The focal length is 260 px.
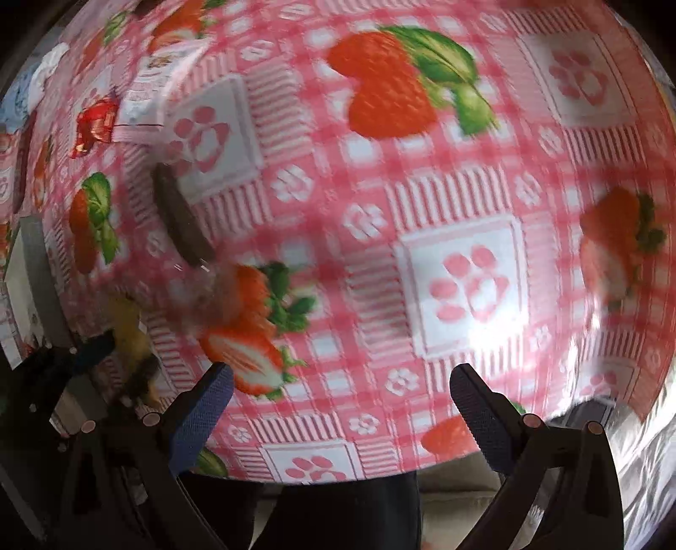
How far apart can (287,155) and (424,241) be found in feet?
0.261

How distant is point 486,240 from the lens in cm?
11.9

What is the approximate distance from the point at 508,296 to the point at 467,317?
0.028 m

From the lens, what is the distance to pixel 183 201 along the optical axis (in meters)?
0.121

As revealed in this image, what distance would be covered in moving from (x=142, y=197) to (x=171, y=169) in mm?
29

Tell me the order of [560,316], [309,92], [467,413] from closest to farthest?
[467,413]
[309,92]
[560,316]

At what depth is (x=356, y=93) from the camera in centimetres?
10.3

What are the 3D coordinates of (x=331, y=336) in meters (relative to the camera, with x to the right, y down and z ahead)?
(-0.005, 0.025, 0.138)

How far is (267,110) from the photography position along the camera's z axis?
10.8 cm

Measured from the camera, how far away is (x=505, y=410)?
65 millimetres

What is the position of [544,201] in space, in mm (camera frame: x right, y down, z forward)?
(118, -50, 110)

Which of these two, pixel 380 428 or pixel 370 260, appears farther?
pixel 380 428

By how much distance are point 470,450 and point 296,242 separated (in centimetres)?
19.9

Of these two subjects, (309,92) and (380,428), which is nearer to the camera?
(309,92)

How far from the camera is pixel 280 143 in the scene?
0.370ft

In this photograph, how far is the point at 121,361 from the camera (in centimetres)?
14.0

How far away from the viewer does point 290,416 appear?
15.6 centimetres
